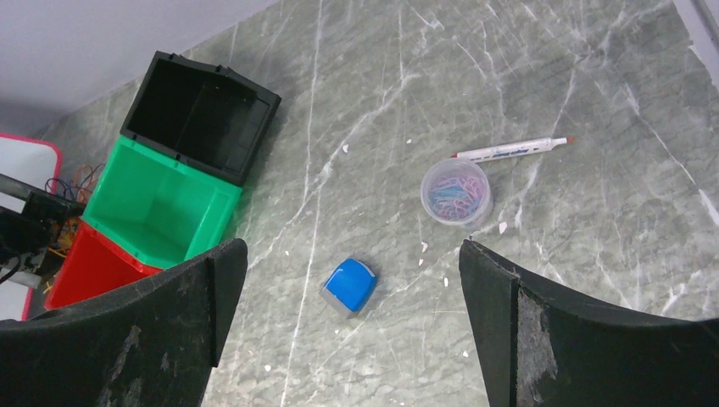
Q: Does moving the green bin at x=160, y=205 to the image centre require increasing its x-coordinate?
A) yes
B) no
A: A
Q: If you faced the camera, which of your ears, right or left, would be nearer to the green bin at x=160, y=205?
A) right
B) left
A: A
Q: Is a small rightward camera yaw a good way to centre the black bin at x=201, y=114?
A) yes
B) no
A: B
